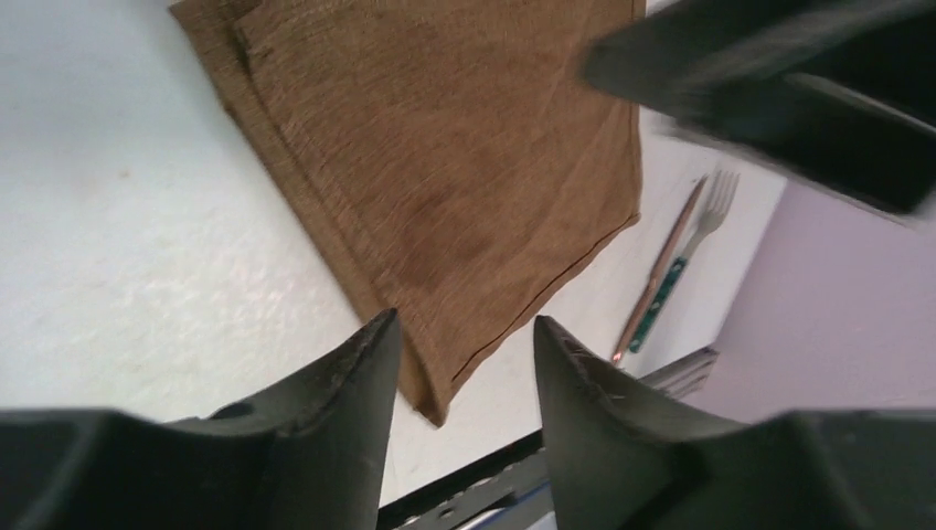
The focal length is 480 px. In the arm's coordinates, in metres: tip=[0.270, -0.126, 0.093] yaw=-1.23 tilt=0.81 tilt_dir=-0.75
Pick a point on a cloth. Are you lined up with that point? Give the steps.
Cloth: at (449, 157)
Where the gripper would land if it went straight down: (340, 240)
Gap right in the picture ~ 0.063 m
Gap up in the picture ~ 0.021 m
Picture right, in the arm's axes = (cos(yaw), sin(yaw)) = (cos(-1.23), sin(-1.23)) = (0.334, -0.942)
Picture up, in the arm's axes = (-sin(yaw), cos(yaw)) = (0.942, 0.334)
Move = gap right * picture right + gap up * picture up = 0.063 * (0.334, -0.942) + 0.021 * (0.942, 0.334) = (0.041, -0.052) m
Goal = tip + move = (0.270, -0.126) + (0.041, -0.052) = (0.311, -0.178) m
Length of the move = sqrt(0.041**2 + (-0.052)**2) = 0.066 m
Lined up (within 0.02 m)? 0.066 >= 0.02, so no
